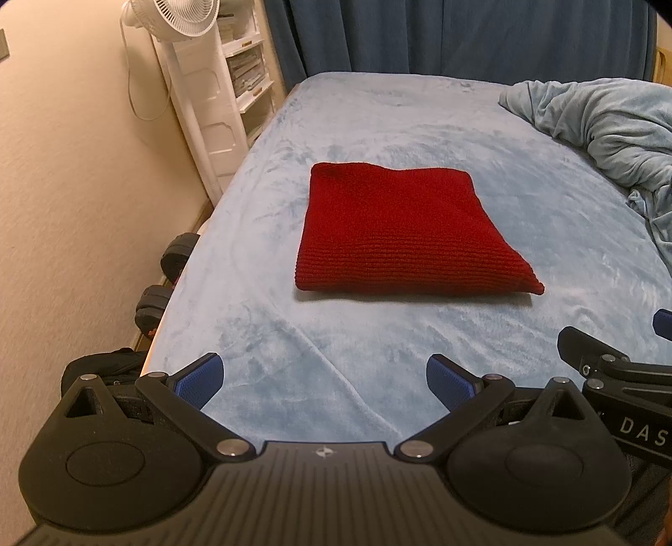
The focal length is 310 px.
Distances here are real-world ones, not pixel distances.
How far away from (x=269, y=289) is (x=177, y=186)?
2.882ft

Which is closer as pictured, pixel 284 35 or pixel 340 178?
pixel 340 178

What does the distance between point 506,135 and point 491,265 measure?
25.04 inches

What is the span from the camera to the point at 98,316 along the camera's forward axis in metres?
0.70

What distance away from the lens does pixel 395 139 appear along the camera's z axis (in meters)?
0.73

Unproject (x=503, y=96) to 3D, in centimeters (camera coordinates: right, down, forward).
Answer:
(66.0, -68.9, 89.3)

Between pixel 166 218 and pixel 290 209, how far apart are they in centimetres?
69.6

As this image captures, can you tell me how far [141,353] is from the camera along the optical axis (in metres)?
0.56

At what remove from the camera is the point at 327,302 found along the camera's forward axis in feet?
1.35

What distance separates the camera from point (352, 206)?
43.8 cm

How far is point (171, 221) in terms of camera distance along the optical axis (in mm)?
1043

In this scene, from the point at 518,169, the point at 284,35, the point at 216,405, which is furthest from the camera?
the point at 284,35

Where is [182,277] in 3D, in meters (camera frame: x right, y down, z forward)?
(-0.246, -0.003, 0.491)

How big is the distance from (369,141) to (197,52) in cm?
68.0

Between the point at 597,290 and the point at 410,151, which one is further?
the point at 410,151

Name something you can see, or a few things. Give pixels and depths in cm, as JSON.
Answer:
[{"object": "cream wall", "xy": [84, 189], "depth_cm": 62.8}, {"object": "bed", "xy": [378, 125], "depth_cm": 79.3}]

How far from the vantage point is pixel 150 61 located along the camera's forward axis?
2.498 feet

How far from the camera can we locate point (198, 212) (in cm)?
121.9
